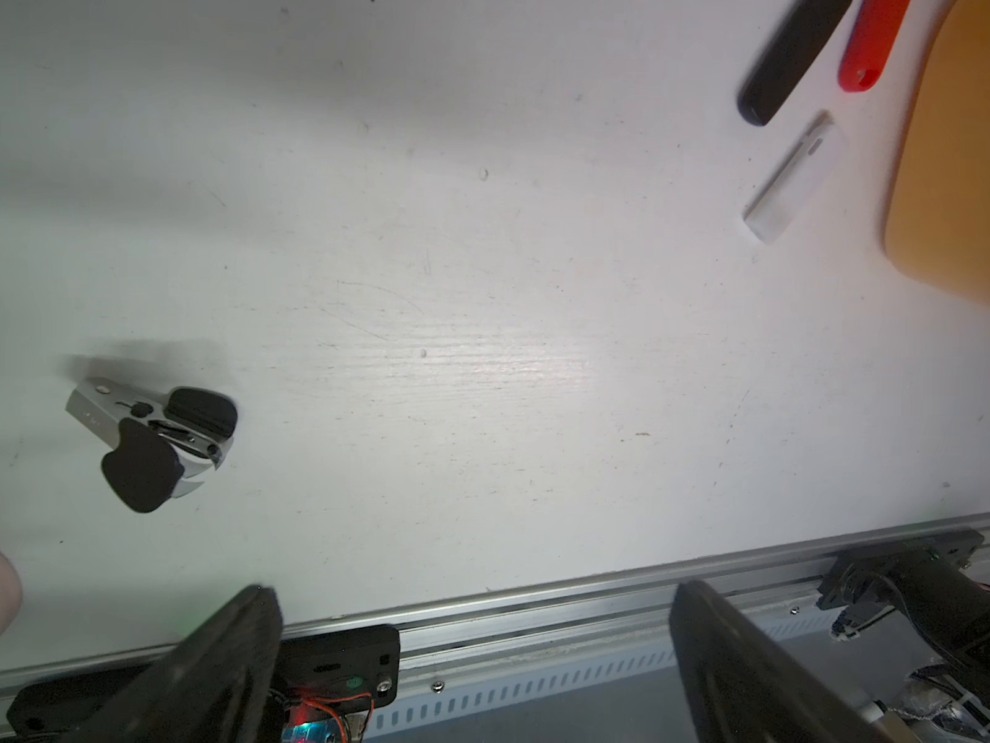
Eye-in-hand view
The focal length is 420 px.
Question: Am I, at my fingertips, closer than 20 centimetres to the black staple remover?
Answer: yes

